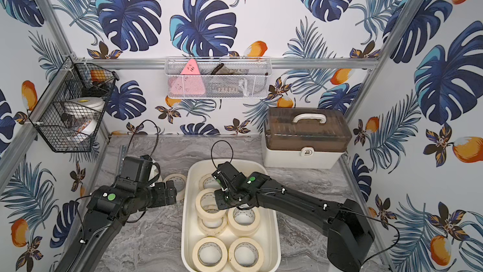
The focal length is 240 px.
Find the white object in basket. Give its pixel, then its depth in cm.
(79, 113), 82.2 cm
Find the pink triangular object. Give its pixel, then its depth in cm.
(190, 82), 88.6 cm
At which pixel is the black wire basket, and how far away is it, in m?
(68, 114), 0.822 m
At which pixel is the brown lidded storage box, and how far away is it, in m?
(306, 137), 0.937 m
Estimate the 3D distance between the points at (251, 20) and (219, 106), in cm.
38.1
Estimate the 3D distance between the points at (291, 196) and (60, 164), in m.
0.73
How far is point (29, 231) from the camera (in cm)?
74.2
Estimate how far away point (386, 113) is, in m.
0.93
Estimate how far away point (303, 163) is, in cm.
106.1
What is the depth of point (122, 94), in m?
1.07
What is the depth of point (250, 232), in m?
0.88
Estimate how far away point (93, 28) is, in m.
0.86
